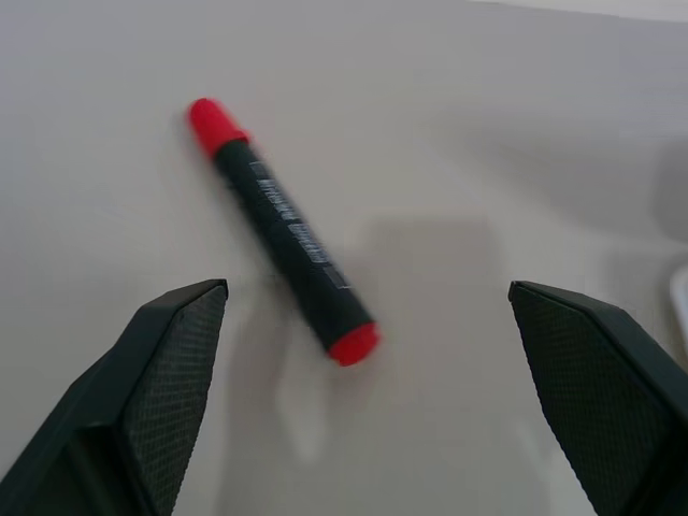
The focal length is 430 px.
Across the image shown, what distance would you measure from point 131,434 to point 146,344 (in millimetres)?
14

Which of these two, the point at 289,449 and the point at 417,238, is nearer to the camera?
the point at 289,449

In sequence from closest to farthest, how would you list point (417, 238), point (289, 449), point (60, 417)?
point (60, 417) → point (289, 449) → point (417, 238)

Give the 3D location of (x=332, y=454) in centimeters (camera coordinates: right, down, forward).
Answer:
(-0.3, 5.0, 10.9)

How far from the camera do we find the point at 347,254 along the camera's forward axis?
0.466 feet

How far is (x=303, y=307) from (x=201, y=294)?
1.74 inches

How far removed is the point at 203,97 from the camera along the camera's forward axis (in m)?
0.176

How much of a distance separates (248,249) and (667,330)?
13.9cm

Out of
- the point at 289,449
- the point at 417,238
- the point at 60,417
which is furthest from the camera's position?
the point at 417,238

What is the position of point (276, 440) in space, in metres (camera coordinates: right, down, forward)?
(-0.017, 0.047, 0.110)

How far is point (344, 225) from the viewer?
0.485ft

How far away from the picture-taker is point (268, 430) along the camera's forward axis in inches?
4.40

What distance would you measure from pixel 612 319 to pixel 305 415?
0.254ft

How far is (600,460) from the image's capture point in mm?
68

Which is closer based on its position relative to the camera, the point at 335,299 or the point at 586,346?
the point at 586,346

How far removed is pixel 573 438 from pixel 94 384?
79mm

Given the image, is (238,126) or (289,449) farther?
(238,126)

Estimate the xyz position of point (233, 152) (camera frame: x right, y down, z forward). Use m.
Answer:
(-0.039, -0.039, 0.150)

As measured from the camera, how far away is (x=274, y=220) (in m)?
0.136

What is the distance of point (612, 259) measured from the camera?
0.492ft

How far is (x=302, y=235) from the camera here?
0.440ft

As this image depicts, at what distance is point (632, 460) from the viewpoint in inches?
2.42

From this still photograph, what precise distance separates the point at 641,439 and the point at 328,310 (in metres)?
0.077
